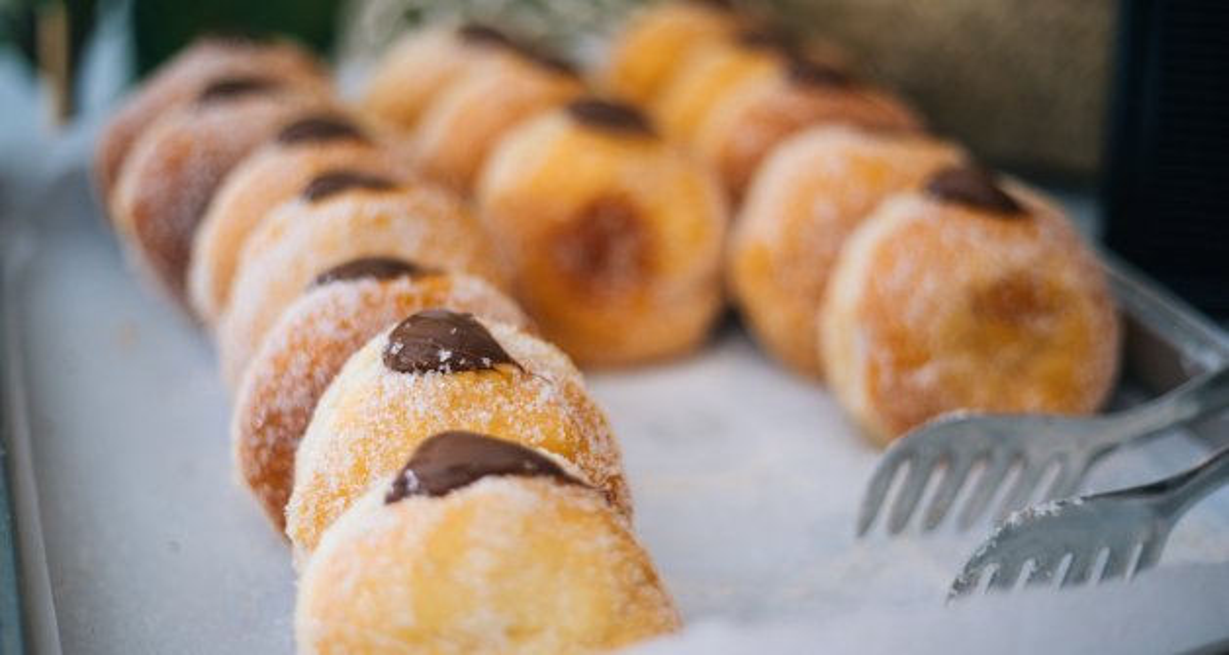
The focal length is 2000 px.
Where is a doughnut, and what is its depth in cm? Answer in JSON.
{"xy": [443, 399], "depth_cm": 50.1}
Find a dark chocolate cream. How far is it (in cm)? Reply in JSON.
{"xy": [468, 466], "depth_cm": 45.9}
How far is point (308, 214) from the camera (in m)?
0.64
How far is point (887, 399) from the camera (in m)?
0.65
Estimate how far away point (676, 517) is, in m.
0.63
